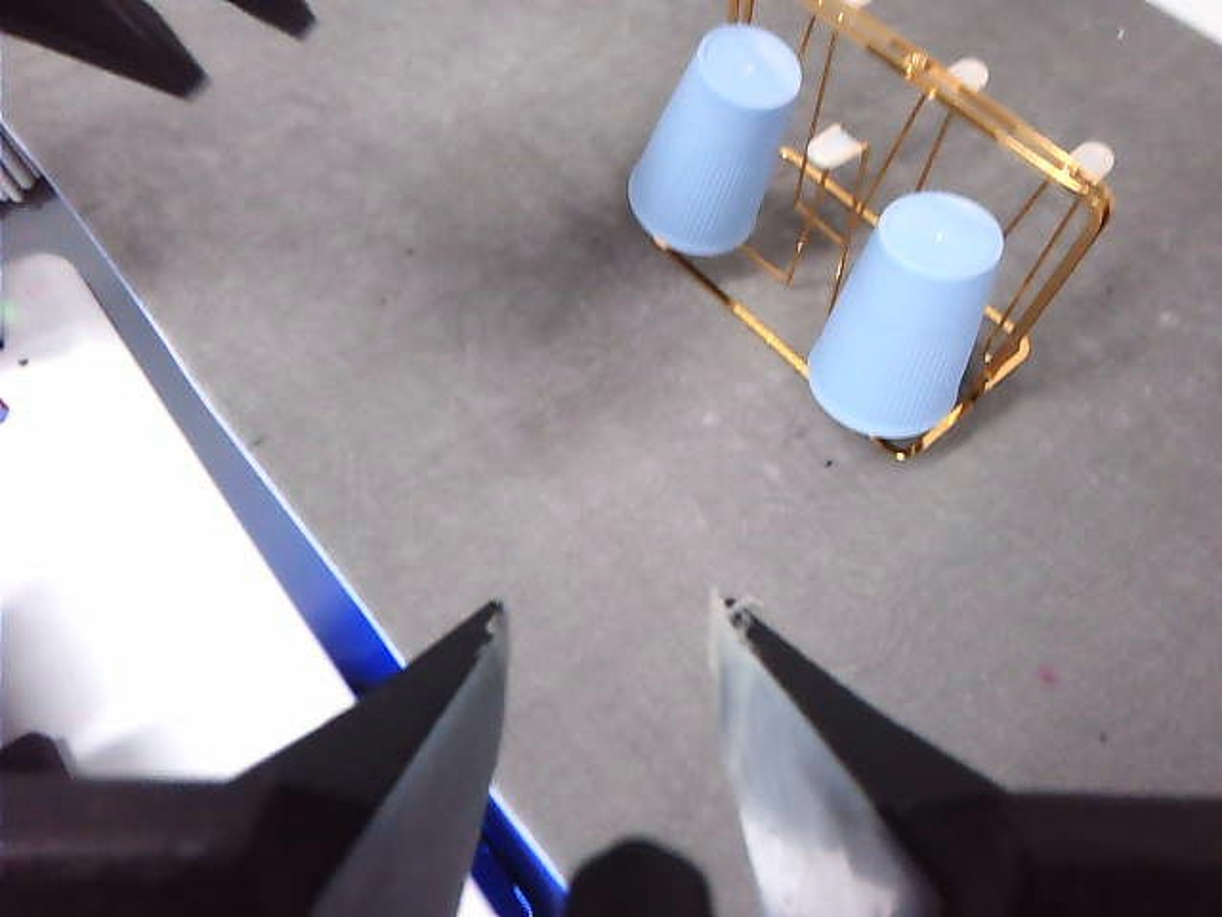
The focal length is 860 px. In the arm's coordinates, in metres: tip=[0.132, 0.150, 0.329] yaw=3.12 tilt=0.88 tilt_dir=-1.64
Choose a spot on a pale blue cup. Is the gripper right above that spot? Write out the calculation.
Pale blue cup: at (707, 167)
Where the gripper would land: (577, 854)
Gap right in the picture ≈ 0.053 m
Gap up in the picture ≈ 0.319 m
Picture right, in the arm's axes = (cos(yaw), sin(yaw)) = (cos(3.12), sin(3.12)) = (-1.000, 0.022)
Picture up, in the arm's axes = (-sin(yaw), cos(yaw)) = (-0.022, -1.000)
Move = gap right × picture right + gap up × picture up = 0.053 × (-1.000, 0.022) + 0.319 × (-0.022, -1.000) = (-0.060, -0.318) m
Goal = tip + move = (0.132, 0.150) + (-0.060, -0.318) = (0.072, -0.168) m
Length of the move = √((-0.060)² + (-0.318)²) = 0.324 m
Lined up (within 0.02 m)? 0.324 ≥ 0.02, so no
